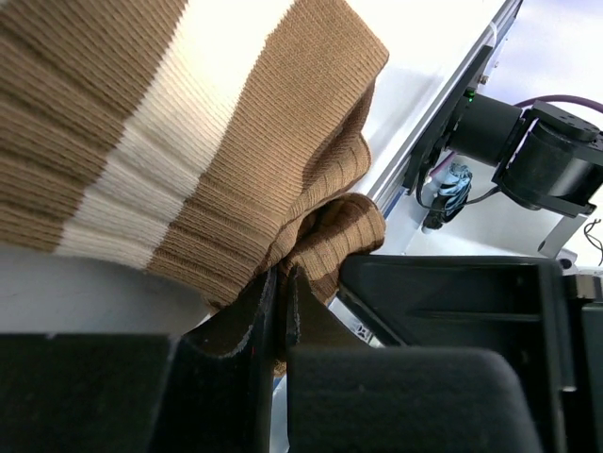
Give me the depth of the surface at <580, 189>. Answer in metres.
0.337 metres
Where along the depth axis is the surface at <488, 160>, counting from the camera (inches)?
15.2 inches
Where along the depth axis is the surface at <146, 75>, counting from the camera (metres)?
0.061 metres
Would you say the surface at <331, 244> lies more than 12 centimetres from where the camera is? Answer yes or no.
yes
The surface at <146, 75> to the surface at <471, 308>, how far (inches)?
5.8 inches
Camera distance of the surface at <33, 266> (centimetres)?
6.5 centimetres
